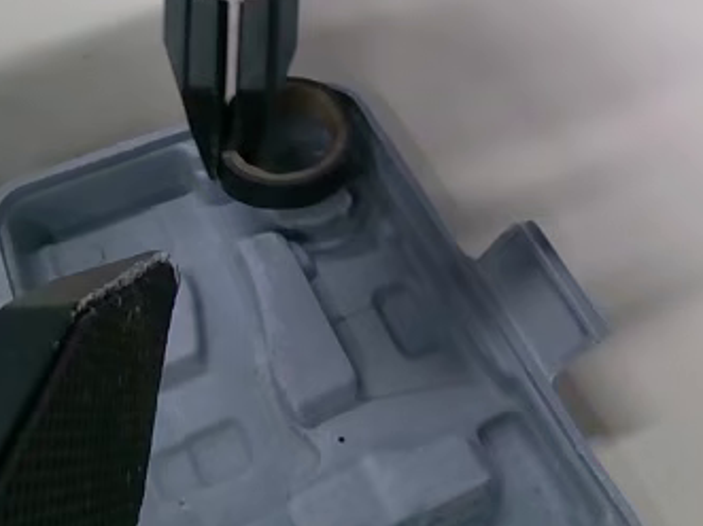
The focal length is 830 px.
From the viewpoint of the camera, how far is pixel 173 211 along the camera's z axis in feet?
0.843

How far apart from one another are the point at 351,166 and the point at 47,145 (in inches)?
4.19

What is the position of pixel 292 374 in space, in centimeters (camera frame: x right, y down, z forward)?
(-1.6, 3.0, 22.6)

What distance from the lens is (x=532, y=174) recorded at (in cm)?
27.6

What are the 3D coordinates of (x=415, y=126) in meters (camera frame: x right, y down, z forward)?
(0.022, -0.048, 0.286)

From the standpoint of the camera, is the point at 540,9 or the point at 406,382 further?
the point at 540,9

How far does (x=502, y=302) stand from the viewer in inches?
8.92

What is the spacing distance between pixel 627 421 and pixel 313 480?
0.292ft

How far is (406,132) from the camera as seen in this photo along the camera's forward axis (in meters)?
0.284

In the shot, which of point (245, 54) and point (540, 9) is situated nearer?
point (245, 54)

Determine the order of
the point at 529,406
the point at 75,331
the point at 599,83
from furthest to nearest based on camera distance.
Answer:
1. the point at 599,83
2. the point at 529,406
3. the point at 75,331

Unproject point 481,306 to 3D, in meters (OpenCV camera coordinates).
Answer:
(0.036, 0.012, 0.231)

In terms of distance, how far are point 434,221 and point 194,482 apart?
97 millimetres

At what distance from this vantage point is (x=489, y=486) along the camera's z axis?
0.691 ft

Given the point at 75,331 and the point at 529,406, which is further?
the point at 529,406

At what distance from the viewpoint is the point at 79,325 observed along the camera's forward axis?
2.94 inches

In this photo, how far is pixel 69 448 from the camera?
7.1cm

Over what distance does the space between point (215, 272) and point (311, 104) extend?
0.058 metres

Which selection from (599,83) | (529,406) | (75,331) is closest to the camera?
(75,331)

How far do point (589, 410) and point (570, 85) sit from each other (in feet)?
0.414

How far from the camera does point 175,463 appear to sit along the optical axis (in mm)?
216

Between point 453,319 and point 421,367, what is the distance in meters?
0.017

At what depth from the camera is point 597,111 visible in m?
0.292
